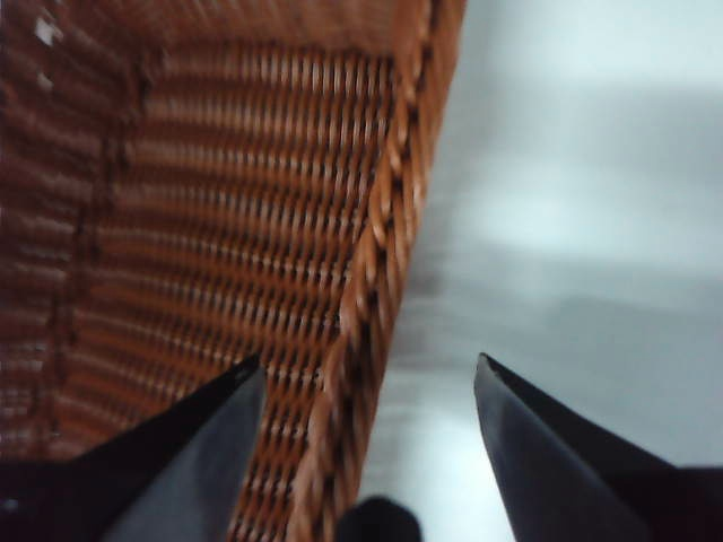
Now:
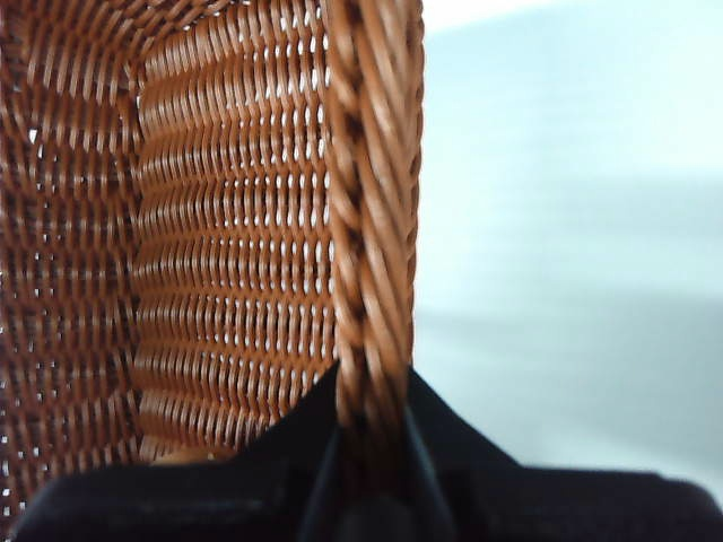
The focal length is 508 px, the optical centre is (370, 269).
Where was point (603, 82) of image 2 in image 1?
out of view
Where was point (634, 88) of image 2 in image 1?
out of view
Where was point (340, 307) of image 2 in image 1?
moved
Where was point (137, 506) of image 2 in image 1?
on the gripper
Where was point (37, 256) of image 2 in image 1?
out of view
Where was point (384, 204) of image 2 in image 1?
moved
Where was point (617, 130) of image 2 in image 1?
out of view
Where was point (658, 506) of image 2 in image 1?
on the gripper
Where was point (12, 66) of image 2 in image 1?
out of view
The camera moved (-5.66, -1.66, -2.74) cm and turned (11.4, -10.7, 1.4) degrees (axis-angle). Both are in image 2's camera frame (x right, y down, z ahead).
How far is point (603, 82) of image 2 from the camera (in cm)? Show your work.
Same point in image 1: out of view, so can't triangulate
Estimated depth: about 26.8 cm
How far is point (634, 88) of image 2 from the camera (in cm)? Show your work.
Same point in image 1: out of view, so can't triangulate
Estimated depth: about 26.0 cm
